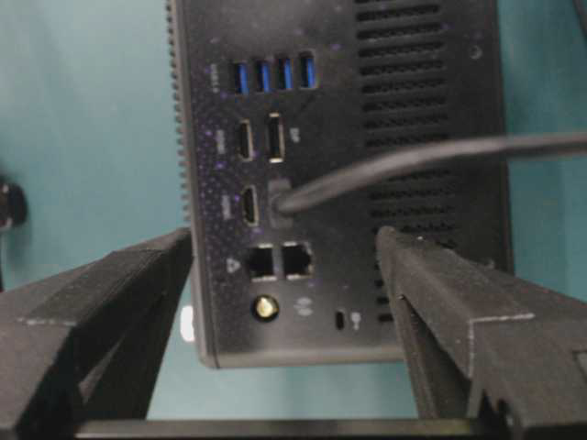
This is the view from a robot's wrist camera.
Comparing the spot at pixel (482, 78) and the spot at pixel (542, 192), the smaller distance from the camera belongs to the spot at pixel (482, 78).
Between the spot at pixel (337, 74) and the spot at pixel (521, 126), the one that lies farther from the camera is the spot at pixel (521, 126).
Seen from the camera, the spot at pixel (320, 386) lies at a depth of 0.412 m.
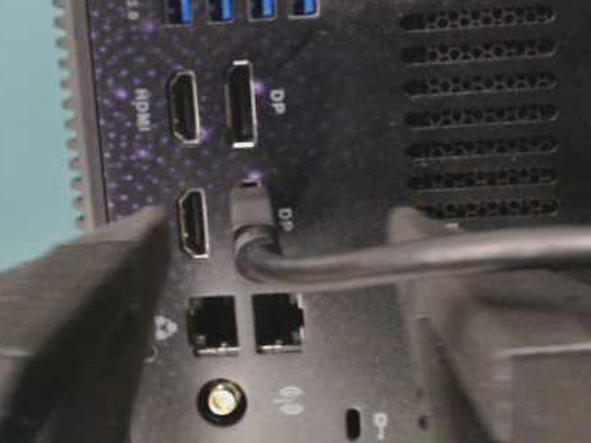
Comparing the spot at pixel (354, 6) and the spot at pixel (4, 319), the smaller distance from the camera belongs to the spot at pixel (4, 319).
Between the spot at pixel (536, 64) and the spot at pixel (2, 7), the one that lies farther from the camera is the spot at pixel (2, 7).
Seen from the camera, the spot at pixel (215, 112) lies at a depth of 0.178 m.
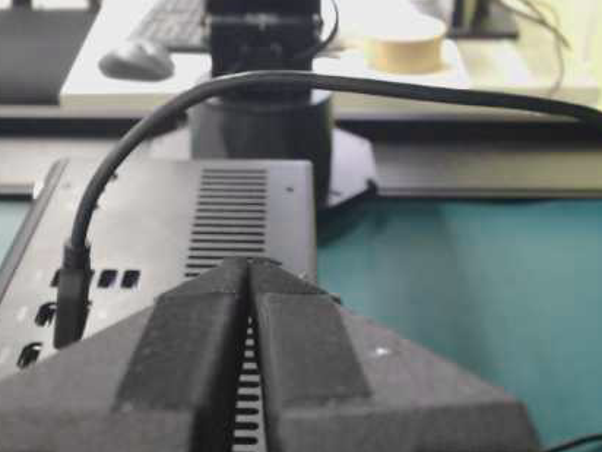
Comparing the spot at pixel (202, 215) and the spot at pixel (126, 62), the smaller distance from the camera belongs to the spot at pixel (202, 215).
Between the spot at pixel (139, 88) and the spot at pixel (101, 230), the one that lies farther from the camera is the spot at pixel (139, 88).
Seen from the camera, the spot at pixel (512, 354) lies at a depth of 0.612 m.
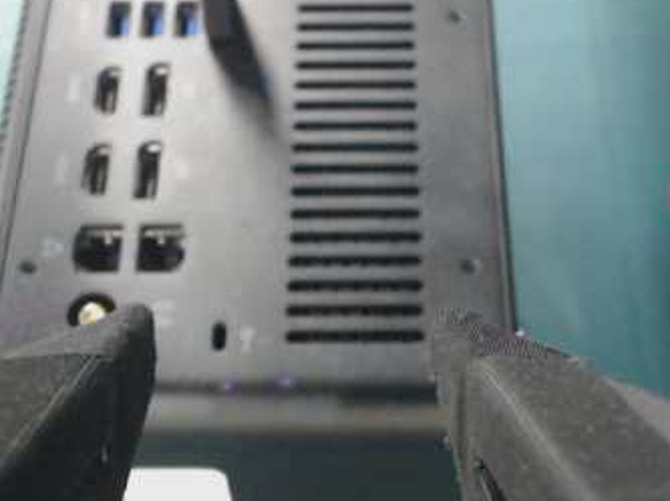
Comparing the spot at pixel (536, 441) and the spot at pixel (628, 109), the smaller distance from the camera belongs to the spot at pixel (536, 441).
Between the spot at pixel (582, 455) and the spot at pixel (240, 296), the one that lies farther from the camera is the spot at pixel (240, 296).
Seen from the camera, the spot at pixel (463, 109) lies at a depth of 0.302 m.
